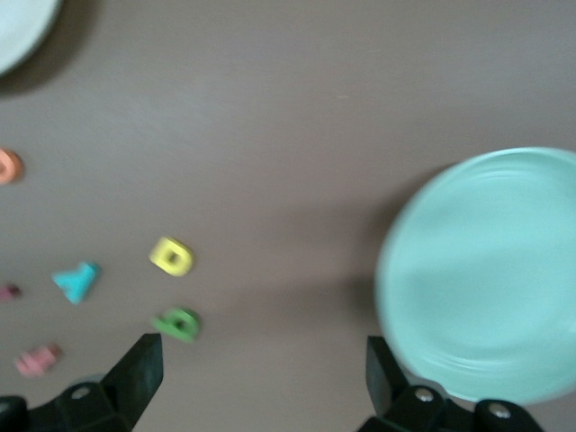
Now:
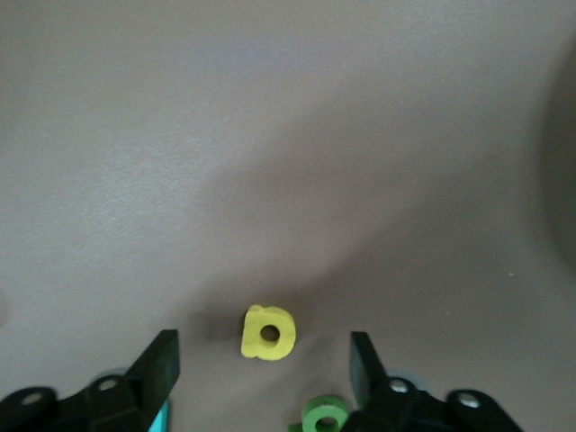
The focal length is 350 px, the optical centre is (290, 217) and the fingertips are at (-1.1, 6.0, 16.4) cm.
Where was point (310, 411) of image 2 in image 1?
[173, 312]
